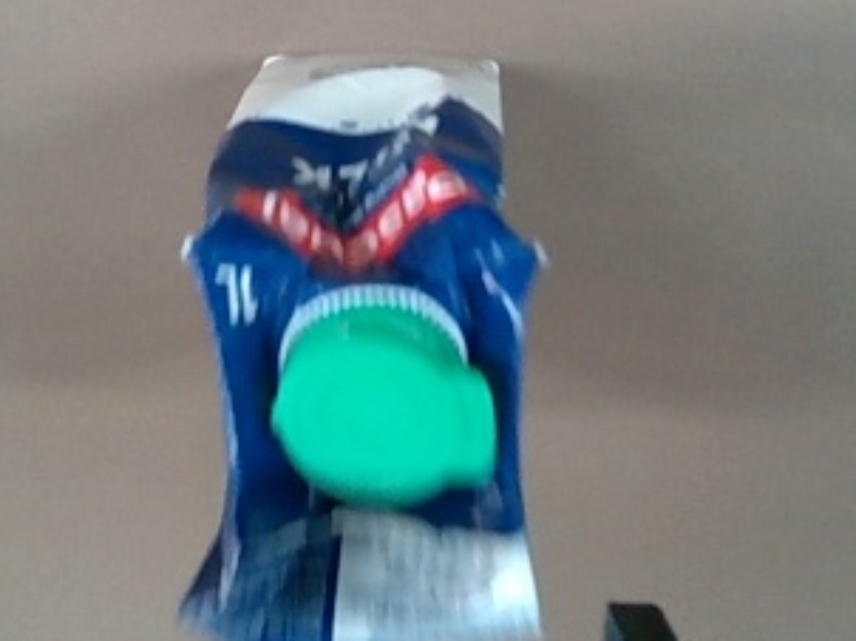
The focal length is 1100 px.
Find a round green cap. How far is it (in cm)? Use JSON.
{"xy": [386, 418], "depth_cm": 17.5}
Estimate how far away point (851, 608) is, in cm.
40.4
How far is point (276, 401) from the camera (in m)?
0.177
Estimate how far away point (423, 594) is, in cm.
18.6
